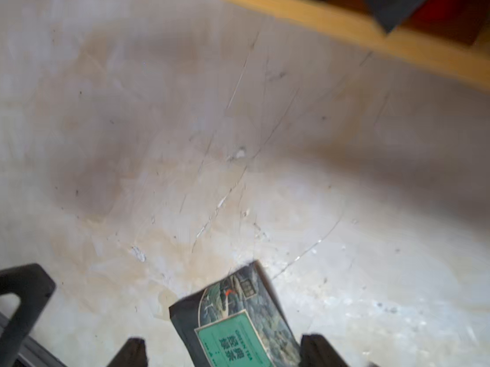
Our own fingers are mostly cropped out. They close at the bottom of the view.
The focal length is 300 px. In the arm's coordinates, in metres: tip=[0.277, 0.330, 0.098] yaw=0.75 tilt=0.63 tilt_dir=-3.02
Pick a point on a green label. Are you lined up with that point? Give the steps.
Green label: pixel (229, 338)
Where the gripper would land, going straight down: (300, 271)
Gap right in the image ≈ -0.048 m
Gap up in the image ≈ -0.054 m
Image right, in the arm's axes = (cos(yaw), sin(yaw)) = (cos(0.75), sin(0.75)) = (0.732, 0.682)
Image up, in the arm's axes = (-sin(yaw), cos(yaw)) = (-0.682, 0.732)
Move = gap right · image right + gap up · image up = -0.048 · (0.732, 0.682) + (-0.054) · (-0.682, 0.732) = (0.002, -0.072) m
Target = tip + move = (0.277, 0.330) + (0.002, -0.072) = (0.279, 0.258) m
Length of the move = √(0.002² + (-0.072)²) = 0.072 m
Lined up (within 0.02 m)? 0.072 ≥ 0.02, so no
